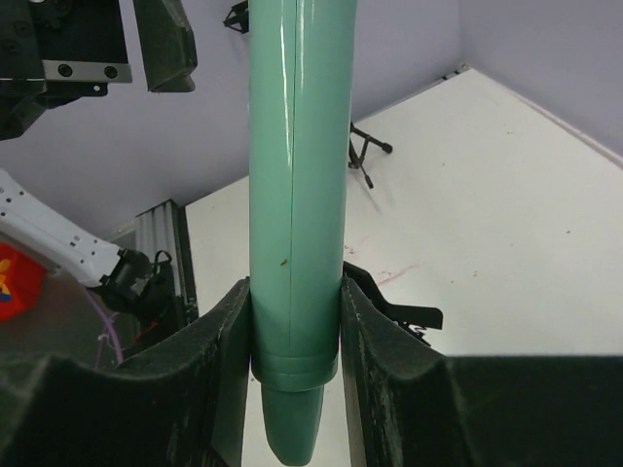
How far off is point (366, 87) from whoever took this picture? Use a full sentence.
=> Point (366, 87) has a depth from the camera of 85.1 cm.
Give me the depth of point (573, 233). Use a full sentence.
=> Relative to the camera, point (573, 233) sits at a depth of 53.3 cm.
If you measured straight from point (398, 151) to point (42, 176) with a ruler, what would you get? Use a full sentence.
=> The vector from point (398, 151) to point (42, 176) has a length of 70.9 cm.
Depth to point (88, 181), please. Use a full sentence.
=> Point (88, 181) sits 79.1 cm from the camera.
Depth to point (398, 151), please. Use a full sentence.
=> Point (398, 151) is at a depth of 74.5 cm.
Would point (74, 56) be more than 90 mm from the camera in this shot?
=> Yes
